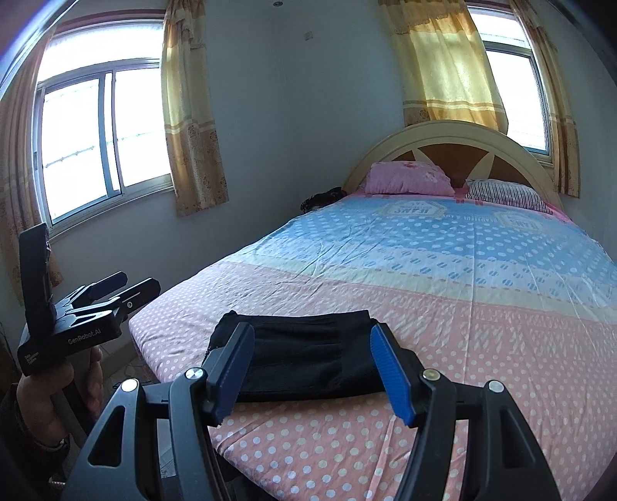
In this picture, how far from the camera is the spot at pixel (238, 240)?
About 68 in.
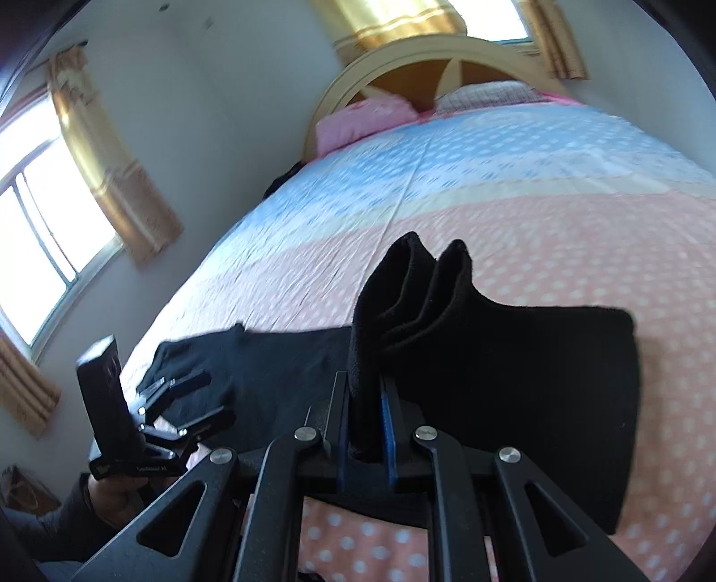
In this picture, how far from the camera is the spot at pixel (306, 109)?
About 63 in.
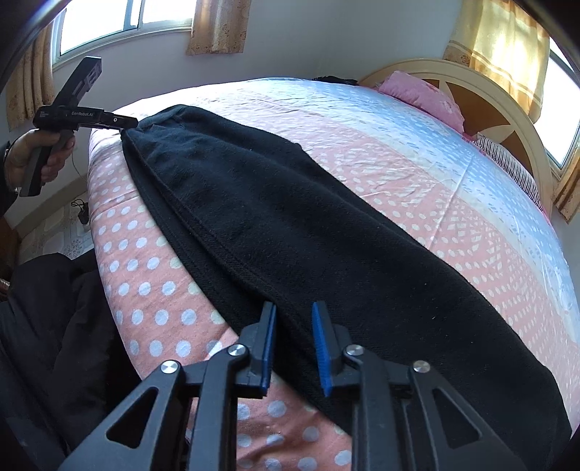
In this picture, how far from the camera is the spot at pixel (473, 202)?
About 12 in.
